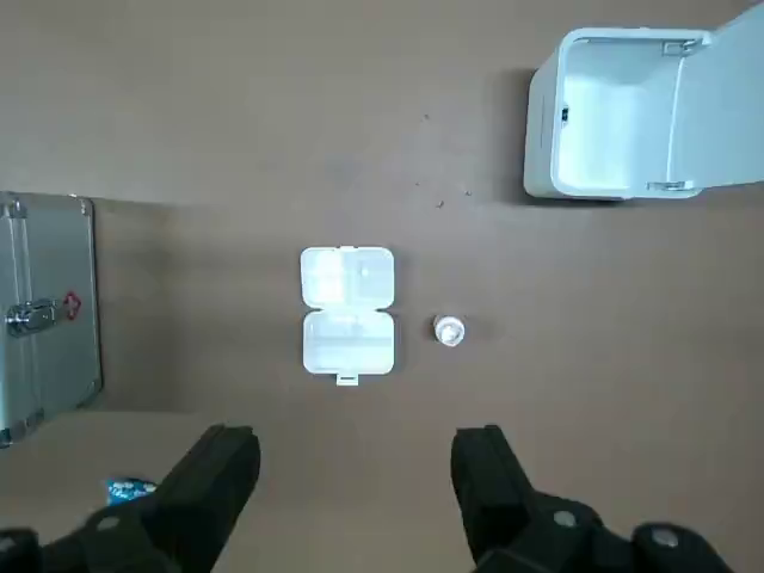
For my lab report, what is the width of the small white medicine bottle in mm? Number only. 36
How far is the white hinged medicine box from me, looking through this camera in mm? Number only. 562
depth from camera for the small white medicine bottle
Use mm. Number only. 530
